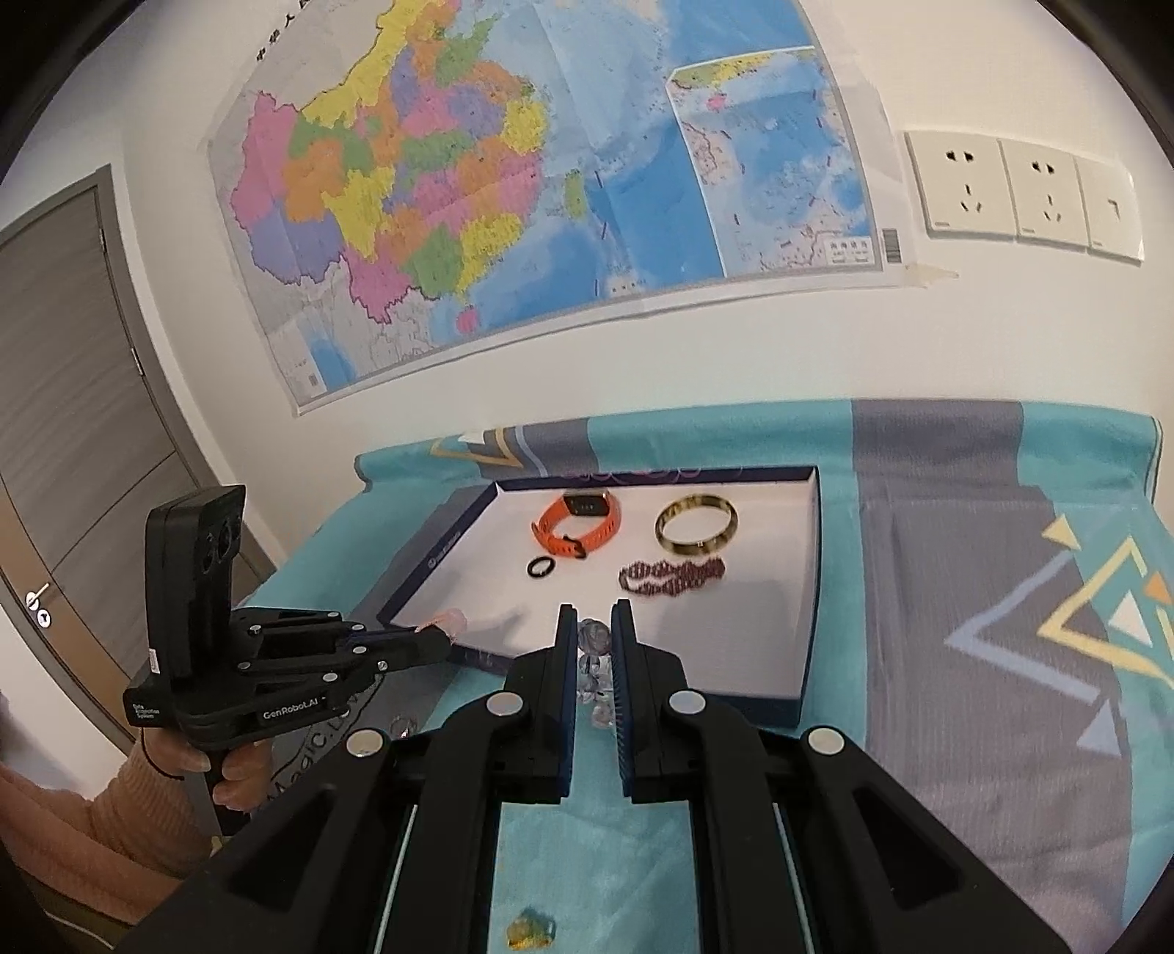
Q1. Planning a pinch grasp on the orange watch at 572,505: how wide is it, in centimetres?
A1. 6.8 cm

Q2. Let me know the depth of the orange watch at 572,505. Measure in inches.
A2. 15.1 in

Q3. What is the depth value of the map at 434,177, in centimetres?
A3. 35.2 cm

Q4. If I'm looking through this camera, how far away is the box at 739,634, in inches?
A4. 9.5 in

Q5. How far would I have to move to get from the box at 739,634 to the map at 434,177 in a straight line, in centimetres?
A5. 49.3 cm

